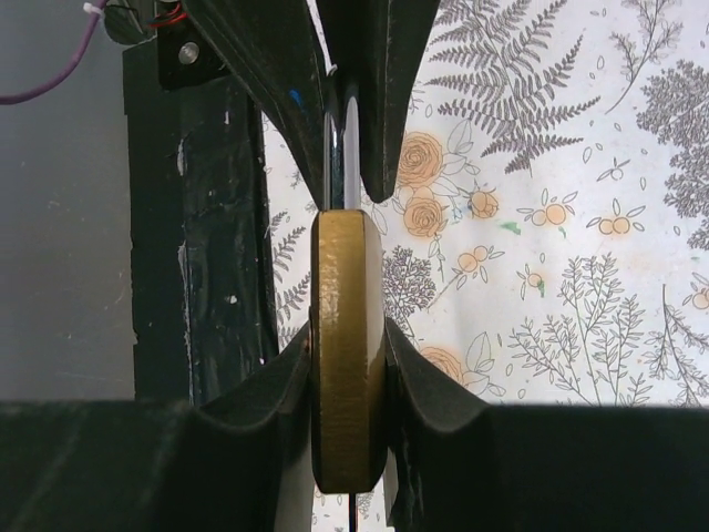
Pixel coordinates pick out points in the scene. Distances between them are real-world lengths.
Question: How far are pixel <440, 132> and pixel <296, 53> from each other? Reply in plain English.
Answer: Straight-line distance, pixel <440, 132> to pixel <296, 53>: 0.219 metres.

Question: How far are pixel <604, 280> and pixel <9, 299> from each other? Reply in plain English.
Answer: Straight-line distance, pixel <604, 280> to pixel <9, 299>: 0.499 metres.

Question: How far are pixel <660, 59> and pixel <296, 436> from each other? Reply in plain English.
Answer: Straight-line distance, pixel <660, 59> to pixel <296, 436>: 0.306 metres.

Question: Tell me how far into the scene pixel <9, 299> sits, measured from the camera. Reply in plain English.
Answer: In this image, the depth of pixel <9, 299> is roughly 0.408 metres.

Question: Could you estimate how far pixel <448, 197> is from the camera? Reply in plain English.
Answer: Relative to the camera, pixel <448, 197> sits at a depth of 0.289 metres.

